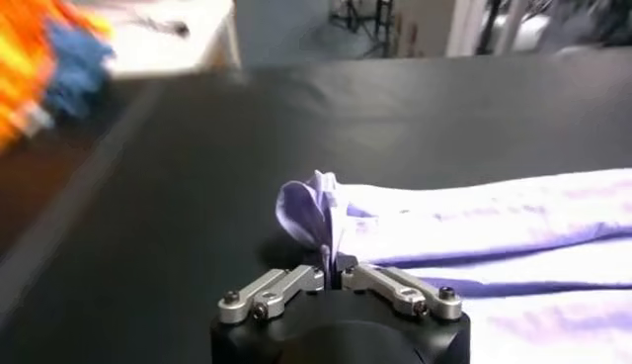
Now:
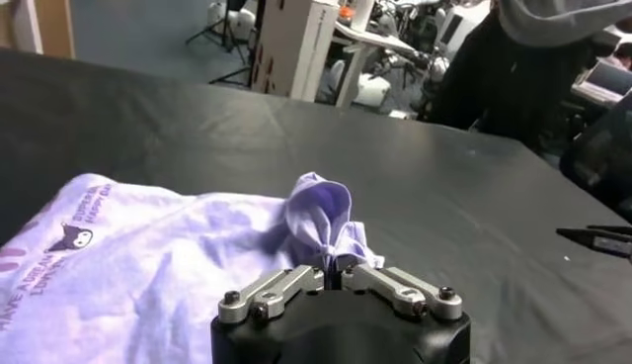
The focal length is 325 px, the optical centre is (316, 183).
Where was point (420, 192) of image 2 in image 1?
out of view
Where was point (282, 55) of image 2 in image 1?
[430, 19]
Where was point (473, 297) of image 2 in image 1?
out of view
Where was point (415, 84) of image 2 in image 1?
[582, 10]
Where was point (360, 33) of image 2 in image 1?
out of view
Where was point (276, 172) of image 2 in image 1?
[524, 130]
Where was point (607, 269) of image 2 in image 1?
out of view
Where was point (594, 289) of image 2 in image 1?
out of view
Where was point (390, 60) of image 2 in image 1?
out of view
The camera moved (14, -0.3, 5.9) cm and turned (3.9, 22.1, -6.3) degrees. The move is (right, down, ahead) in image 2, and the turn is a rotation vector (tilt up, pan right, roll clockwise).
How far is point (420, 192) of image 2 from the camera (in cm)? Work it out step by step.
Same point in image 1: out of view, so can't triangulate
Depth by eye ≈ 47.3 cm
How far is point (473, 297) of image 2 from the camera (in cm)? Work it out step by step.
Same point in image 1: out of view, so can't triangulate
Depth by eye ≈ 33.7 cm
